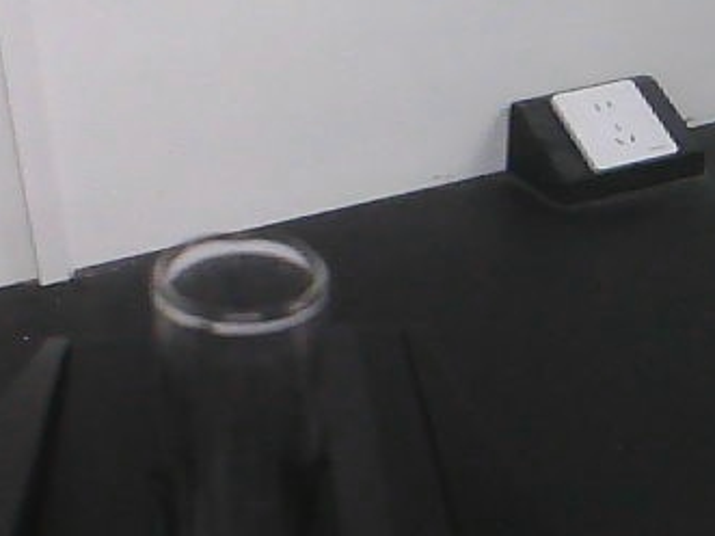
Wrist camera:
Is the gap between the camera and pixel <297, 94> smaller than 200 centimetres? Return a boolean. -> true
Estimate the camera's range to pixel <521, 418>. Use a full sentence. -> Pixel <521, 418> appears at a camera distance of 70.2 centimetres.
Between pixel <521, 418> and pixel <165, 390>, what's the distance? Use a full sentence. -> Pixel <521, 418> and pixel <165, 390> are 62.1 centimetres apart.
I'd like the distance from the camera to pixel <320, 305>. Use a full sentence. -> Pixel <320, 305> lies at roughly 9.7 centimetres from the camera.
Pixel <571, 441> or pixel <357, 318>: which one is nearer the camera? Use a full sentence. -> Of pixel <571, 441> and pixel <357, 318>, the shallower in depth is pixel <571, 441>.
